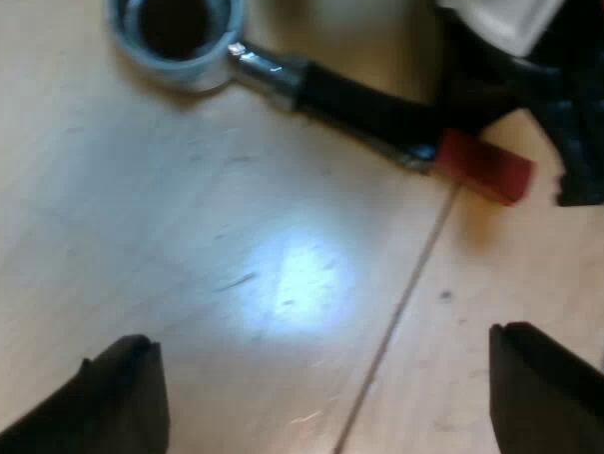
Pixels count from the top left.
Input: Could you estimate how far the metal holder at pixel 177,29 is from the camera in inches?
Output: Close to 11.4 inches.
Input: Could you estimate how far the table at pixel 138,233 is from the camera in inches?
Output: Close to 11.2 inches.
Input: Could you estimate how far pixel 403,320 is from the camera in inches?
Output: Close to 11.5 inches.
Input: Could you estimate how far pixel 569,260 is from the camera in inches?
Output: Close to 12.0 inches.
Input: Could you estimate how far pixel 533,379 is from the camera in inches?
Output: Close to 3.9 inches.
Input: Could you estimate how far pixel 574,312 is from the camera in inches?
Output: Close to 11.9 inches.
Input: I'd like the distance from the camera to pixel 128,130. I need it in inches.
Output: Roughly 11.5 inches.
Input: Depth estimate for pixel 113,173, please. I need it in inches.
Output: Roughly 11.3 inches from the viewpoint.
